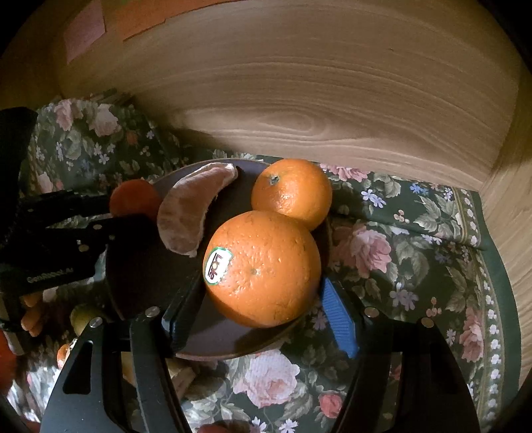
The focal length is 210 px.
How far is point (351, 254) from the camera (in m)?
0.156
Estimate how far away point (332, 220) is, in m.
0.182
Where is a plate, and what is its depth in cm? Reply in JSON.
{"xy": [253, 350], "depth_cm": 10.3}
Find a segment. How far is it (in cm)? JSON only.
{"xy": [190, 213], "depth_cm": 16.8}
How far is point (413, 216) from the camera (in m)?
0.168
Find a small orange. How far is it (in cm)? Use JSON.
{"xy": [292, 192], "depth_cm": 13.1}
